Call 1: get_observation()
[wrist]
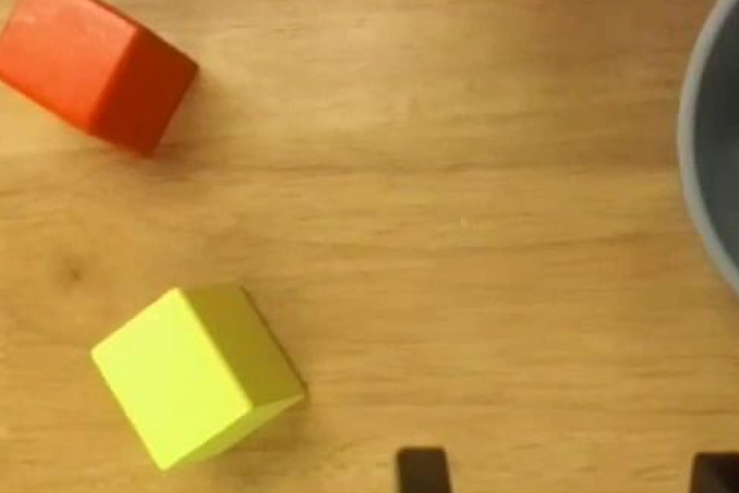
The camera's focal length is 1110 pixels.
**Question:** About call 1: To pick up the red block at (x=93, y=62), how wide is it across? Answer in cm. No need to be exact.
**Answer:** Probably around 3 cm.

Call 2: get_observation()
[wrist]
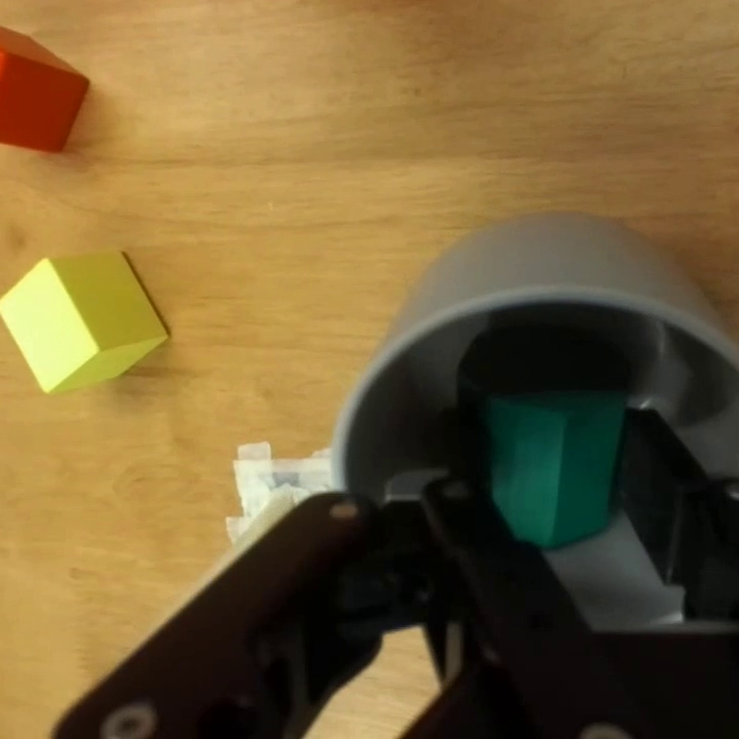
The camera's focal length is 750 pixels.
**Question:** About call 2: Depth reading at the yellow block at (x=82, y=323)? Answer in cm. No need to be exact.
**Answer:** The camera is 23 cm from the yellow block at (x=82, y=323).

